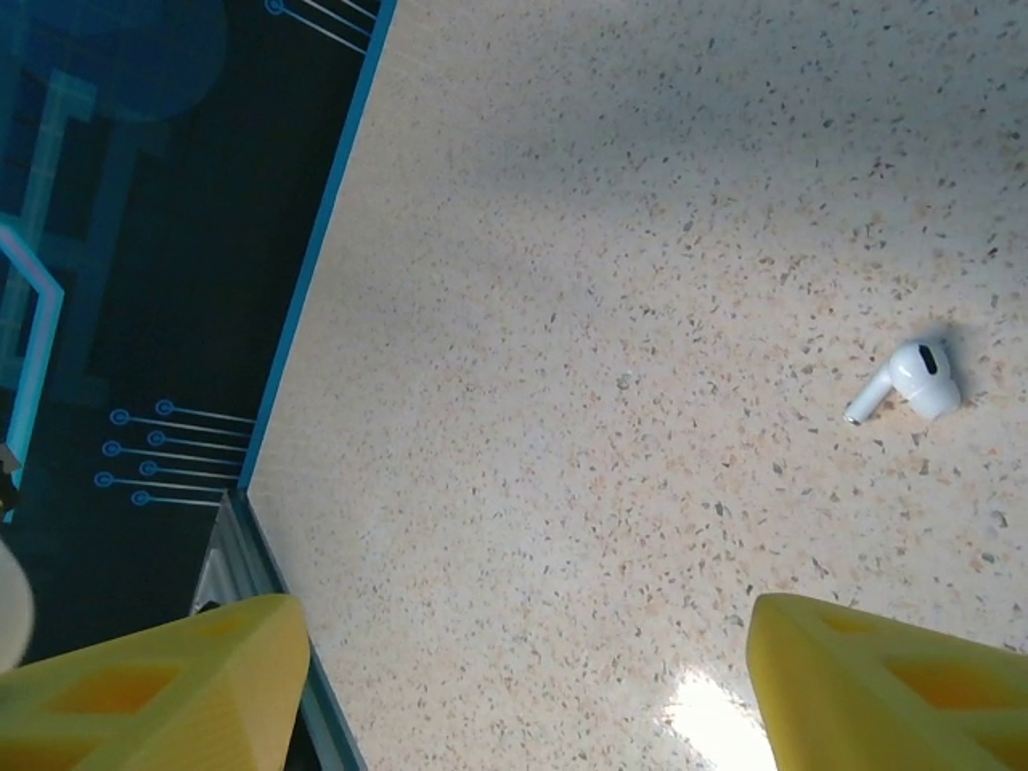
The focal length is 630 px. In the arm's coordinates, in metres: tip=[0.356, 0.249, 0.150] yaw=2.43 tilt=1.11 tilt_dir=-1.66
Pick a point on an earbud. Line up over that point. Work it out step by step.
Earbud: at (919, 373)
Spot straight below the gripper: (898, 619)
Offset right in the picture ≈ 0.023 m
Offset up in the picture ≈ 0.064 m
Picture right, in the arm's axes = (cos(yaw), sin(yaw)) = (cos(2.43), sin(2.43)) = (-0.757, 0.653)
Picture up, in the arm's axes = (-sin(yaw), cos(yaw)) = (-0.653, -0.757)
Move = offset right × picture right + offset up × picture up = 0.023 × (-0.757, 0.653) + 0.064 × (-0.653, -0.757) = (-0.059, -0.033) m
Target = tip + move = (0.356, 0.249) + (-0.059, -0.033) = (0.297, 0.216) m
Length of the move = √((-0.059)² + (-0.033)²) = 0.068 m
Lined up before moving (within 0.02 m)? 0.068 ≥ 0.02, so no
